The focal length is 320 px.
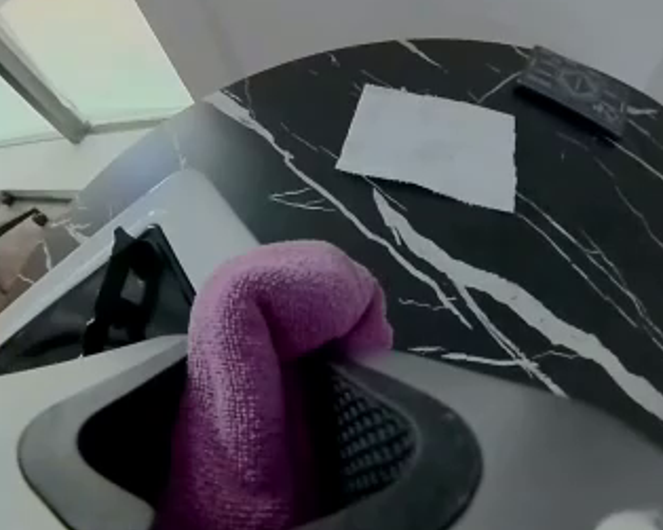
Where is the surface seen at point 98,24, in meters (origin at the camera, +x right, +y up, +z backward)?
(-0.711, 0.734, -0.630)

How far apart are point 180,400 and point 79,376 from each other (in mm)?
30

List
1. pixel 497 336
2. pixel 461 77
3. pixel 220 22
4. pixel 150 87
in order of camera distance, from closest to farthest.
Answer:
pixel 497 336
pixel 461 77
pixel 220 22
pixel 150 87

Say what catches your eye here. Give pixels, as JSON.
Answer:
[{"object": "table", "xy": [588, 262]}]

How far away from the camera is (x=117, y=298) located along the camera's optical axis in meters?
0.128

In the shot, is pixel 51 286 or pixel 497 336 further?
pixel 497 336

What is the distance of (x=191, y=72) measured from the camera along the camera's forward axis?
1.686 ft

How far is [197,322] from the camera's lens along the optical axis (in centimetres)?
8.9

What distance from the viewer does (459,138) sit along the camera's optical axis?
232mm

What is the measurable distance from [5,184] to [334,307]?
2.052 meters

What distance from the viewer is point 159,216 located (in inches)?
5.64

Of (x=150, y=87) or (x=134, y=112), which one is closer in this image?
(x=150, y=87)

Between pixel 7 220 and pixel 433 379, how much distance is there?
1.818 metres

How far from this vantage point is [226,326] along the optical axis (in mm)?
86

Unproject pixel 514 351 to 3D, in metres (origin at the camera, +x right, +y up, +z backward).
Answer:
(0.108, -0.054, -0.190)

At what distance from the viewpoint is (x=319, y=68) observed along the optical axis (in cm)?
27.1

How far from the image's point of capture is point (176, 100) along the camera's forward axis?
1012mm

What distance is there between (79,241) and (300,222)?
0.687ft
